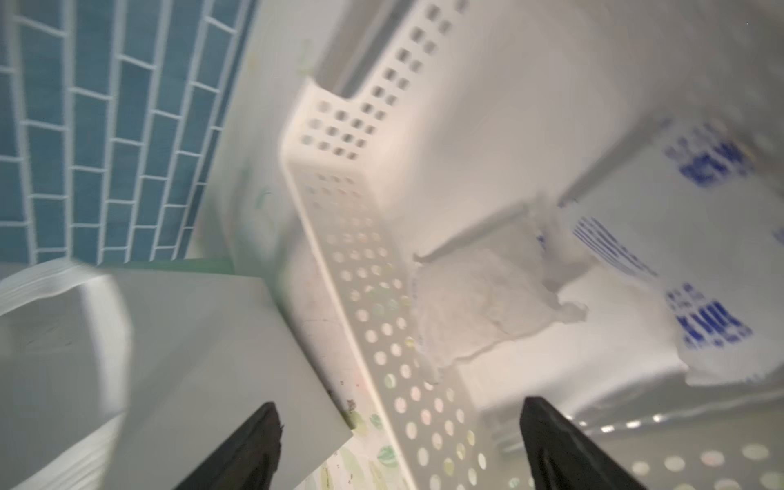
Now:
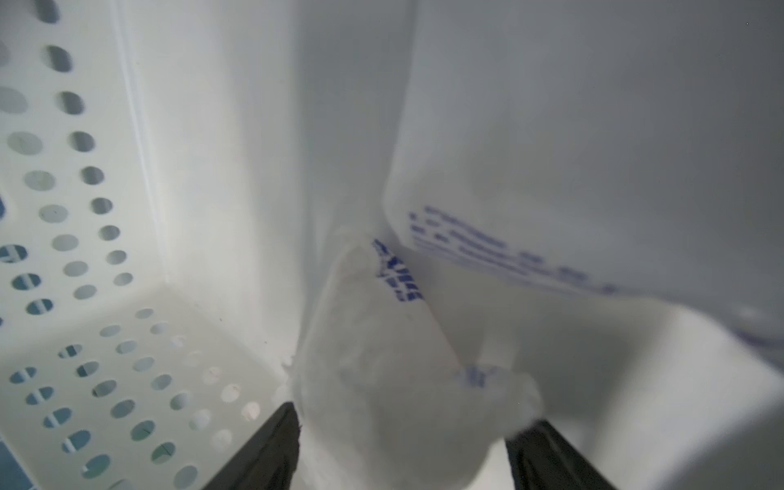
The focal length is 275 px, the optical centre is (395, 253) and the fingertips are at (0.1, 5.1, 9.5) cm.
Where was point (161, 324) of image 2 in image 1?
[357, 192]
